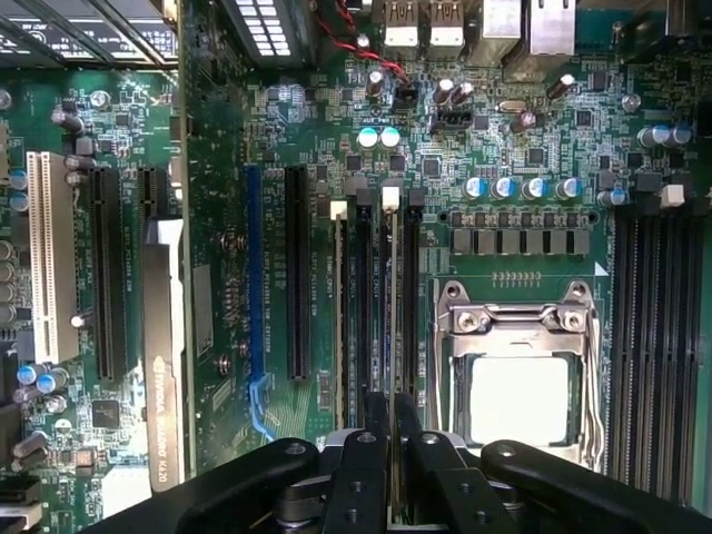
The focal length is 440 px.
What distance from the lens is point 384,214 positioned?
0.182 m

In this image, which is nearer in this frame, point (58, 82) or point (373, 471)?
point (373, 471)

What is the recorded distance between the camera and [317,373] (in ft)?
0.639

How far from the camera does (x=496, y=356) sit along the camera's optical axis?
0.189 m

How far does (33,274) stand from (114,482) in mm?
94

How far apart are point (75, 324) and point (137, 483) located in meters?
0.074

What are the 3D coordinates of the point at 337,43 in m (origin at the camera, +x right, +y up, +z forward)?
(-0.007, 0.091, 0.174)

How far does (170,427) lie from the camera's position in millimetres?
123

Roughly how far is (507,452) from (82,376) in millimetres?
181

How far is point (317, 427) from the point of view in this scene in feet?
0.644

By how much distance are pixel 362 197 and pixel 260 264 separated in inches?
2.14

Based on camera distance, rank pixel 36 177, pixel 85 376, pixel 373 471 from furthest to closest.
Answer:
pixel 85 376 → pixel 36 177 → pixel 373 471

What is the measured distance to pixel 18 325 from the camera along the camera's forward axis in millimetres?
188

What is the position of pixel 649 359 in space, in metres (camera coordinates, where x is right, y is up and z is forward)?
(0.131, -0.039, 0.193)

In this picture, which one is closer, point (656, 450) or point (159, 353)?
point (159, 353)

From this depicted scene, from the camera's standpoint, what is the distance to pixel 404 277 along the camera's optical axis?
189mm

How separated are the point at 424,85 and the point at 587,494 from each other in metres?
0.161

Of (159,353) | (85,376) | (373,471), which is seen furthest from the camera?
(85,376)

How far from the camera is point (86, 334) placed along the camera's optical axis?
0.190m

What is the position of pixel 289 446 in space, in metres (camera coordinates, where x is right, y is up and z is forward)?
(-0.015, -0.041, 0.102)

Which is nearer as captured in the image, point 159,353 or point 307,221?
point 159,353

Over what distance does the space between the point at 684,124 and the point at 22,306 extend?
0.301 metres

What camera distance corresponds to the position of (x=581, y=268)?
19.3 cm
